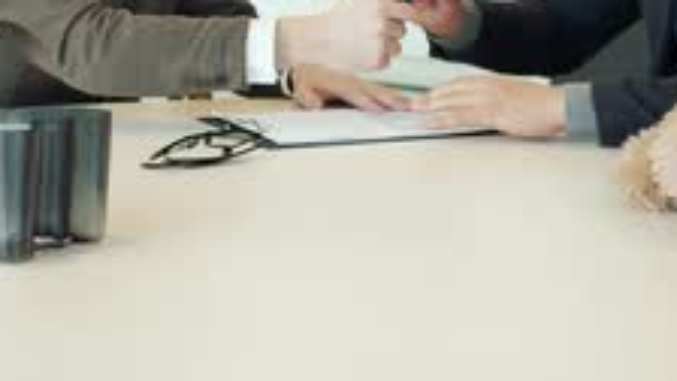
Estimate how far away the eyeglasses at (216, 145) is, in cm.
237.3
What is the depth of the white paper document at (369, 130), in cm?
253.1
